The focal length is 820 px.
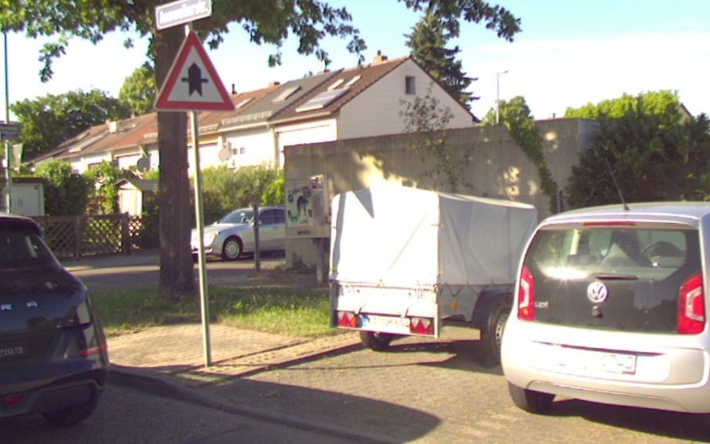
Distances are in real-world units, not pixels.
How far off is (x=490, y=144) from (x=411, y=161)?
151cm

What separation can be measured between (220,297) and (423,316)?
471 cm

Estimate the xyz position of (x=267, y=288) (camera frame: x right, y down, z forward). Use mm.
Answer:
(-1338, 976, 12508)

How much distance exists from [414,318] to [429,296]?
0.28 meters

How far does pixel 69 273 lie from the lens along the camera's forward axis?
4763 millimetres

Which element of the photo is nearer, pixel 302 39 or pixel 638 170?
pixel 638 170

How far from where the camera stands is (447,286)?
282 inches

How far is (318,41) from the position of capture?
12.1 metres

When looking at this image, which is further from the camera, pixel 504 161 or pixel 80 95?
pixel 80 95

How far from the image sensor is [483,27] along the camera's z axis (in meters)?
11.7

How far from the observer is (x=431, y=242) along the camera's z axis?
23.2 ft

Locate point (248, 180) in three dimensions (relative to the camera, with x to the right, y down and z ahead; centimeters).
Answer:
(-355, -136, 2731)

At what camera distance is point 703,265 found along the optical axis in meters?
5.07

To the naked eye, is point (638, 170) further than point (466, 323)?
Yes

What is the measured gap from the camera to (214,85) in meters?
7.54

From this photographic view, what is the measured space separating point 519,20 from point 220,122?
123 feet

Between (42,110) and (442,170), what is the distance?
6651cm

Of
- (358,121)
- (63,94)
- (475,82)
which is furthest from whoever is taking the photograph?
(63,94)

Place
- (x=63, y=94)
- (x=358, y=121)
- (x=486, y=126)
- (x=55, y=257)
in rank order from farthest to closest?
(x=63, y=94)
(x=358, y=121)
(x=486, y=126)
(x=55, y=257)

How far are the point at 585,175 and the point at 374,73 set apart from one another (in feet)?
99.1

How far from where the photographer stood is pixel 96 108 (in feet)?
242

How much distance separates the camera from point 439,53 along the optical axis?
2555 inches

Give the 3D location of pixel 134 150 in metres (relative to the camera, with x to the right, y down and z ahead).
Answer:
(-14.69, -4.62, 54.19)
